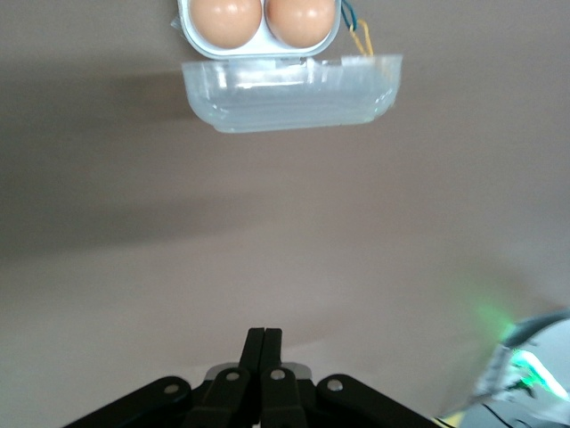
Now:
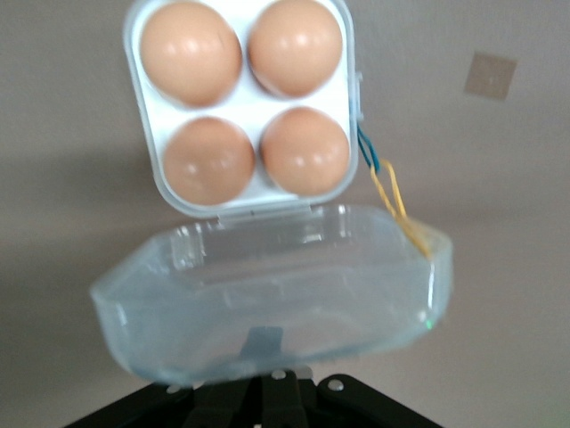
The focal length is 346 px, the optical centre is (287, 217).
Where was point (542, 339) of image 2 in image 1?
[455, 198]
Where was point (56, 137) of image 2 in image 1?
out of view
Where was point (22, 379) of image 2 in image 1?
[50, 206]
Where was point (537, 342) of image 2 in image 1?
[451, 201]
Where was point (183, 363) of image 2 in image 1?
[241, 113]
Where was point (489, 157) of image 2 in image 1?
[436, 41]
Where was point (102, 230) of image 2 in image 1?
[121, 74]
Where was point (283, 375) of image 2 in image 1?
on the gripper
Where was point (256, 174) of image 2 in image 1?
[261, 25]
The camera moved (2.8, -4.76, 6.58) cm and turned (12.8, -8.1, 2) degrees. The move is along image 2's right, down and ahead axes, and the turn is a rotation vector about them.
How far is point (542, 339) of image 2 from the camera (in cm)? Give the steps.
In image 1: (455, 198)
Lens distortion: small
Without the rotation = (455, 198) rotated by (-12.8, 8.1, -2) degrees = (523, 270)
Shift in y = 270 - 339 = -69 px
Pixels from centre = 270 - 217 = 53 px
Depth = (focal length × move down - pixels from centre × move ahead) / shift = (346 × (-4.76) - 53 × 6.58) / (-69) = (-1646.96 - 348.74) / (-69) = -1995.7 / (-69) = 28.9 cm
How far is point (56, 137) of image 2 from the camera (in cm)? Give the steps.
In image 1: out of view, so can't triangulate
Depth ≈ 18.7 cm
